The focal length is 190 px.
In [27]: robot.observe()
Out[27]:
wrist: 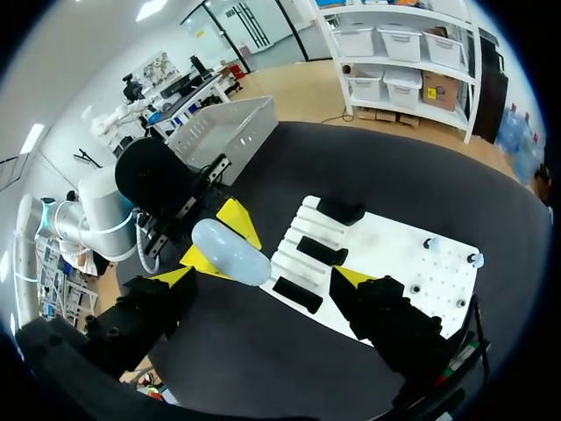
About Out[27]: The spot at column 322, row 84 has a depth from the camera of 2004 millimetres.
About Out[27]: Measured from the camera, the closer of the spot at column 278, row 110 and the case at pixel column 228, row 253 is the case at pixel column 228, row 253.
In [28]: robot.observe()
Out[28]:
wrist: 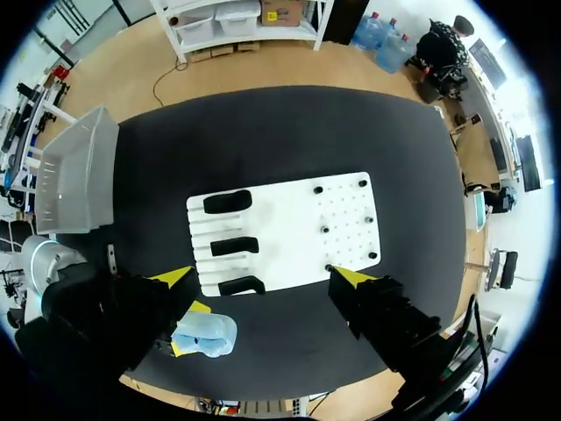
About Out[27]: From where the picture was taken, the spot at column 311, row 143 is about 361 millimetres away.
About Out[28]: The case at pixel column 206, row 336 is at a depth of 88 millimetres.
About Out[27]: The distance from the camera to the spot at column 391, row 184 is 242 millimetres.
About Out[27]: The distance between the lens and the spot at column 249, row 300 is 246 millimetres.
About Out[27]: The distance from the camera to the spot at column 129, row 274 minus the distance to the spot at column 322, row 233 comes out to 156 millimetres.
